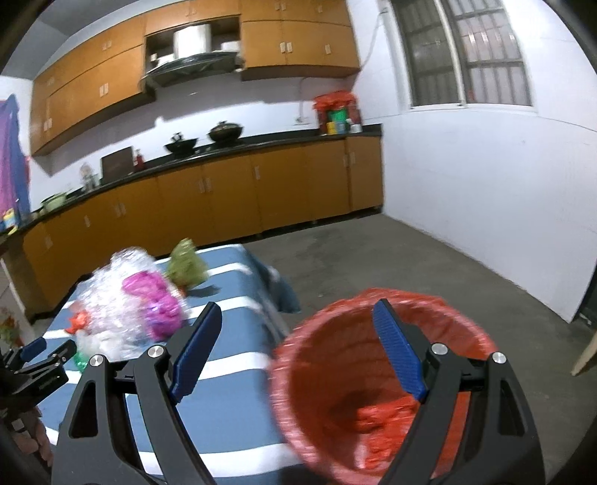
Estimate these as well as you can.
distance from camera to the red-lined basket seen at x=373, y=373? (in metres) Looks like 0.354 m.
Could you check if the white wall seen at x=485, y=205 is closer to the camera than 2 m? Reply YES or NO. YES
